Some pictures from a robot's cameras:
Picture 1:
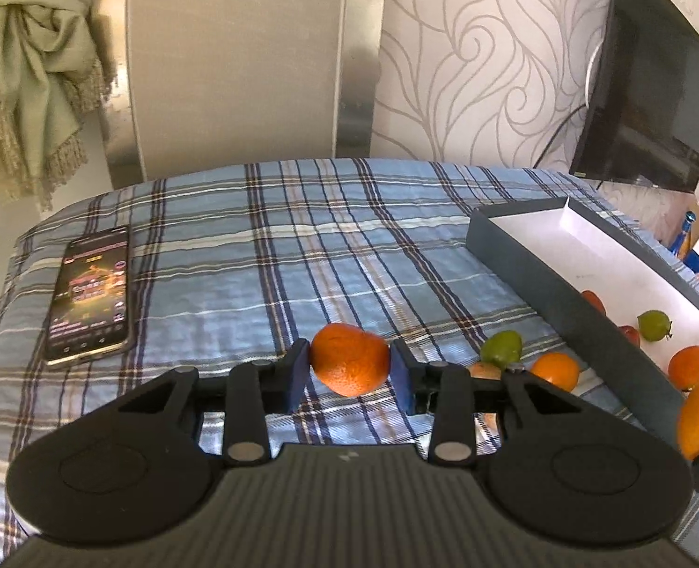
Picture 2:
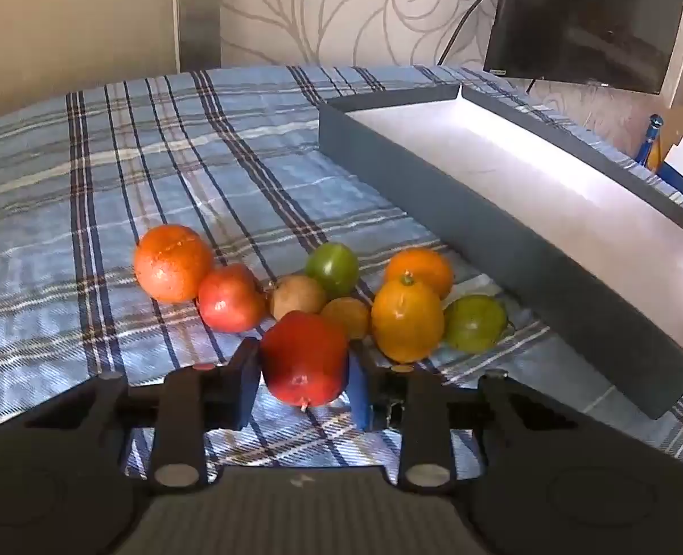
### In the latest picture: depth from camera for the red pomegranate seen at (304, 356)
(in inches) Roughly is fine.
approx. 5 inches

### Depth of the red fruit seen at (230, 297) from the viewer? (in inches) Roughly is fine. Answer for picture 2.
approx. 7 inches

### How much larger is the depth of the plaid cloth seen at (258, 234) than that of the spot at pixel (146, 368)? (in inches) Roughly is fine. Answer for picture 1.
approx. 5 inches

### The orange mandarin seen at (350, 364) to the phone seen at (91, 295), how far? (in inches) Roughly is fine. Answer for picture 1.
approx. 9 inches

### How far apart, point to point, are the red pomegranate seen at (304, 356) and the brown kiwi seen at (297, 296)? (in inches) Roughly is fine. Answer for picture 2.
approx. 2 inches

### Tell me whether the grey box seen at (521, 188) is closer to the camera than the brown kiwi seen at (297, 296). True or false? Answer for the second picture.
false

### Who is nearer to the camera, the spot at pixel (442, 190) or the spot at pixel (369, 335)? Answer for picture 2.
the spot at pixel (369, 335)

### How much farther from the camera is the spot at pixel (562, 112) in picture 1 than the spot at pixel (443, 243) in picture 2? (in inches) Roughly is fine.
13 inches

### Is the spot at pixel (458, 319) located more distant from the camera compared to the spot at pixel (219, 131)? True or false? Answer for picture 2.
false

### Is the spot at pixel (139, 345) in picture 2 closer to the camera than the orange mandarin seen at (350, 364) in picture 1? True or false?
false

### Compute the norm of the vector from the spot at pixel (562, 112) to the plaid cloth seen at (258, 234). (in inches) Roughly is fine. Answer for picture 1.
approx. 27 inches

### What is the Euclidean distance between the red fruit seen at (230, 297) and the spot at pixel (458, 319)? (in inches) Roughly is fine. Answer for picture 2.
approx. 4 inches

